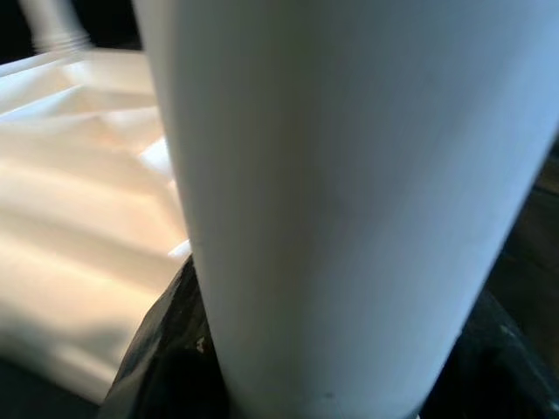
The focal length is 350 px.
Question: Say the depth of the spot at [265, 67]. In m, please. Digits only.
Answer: 0.044

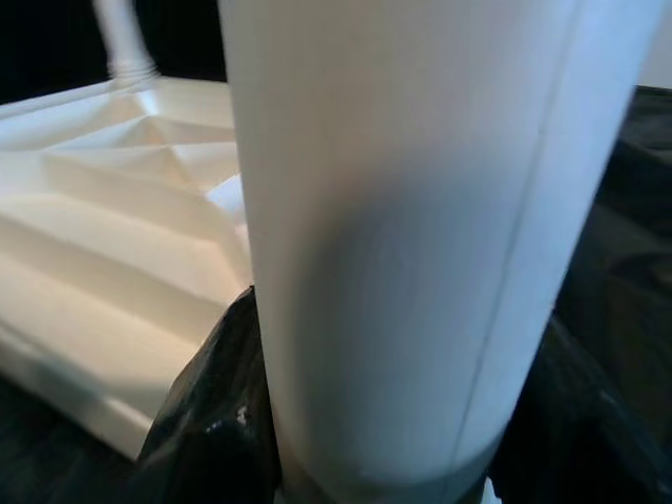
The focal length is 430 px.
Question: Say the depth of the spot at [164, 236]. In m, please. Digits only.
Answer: 0.206

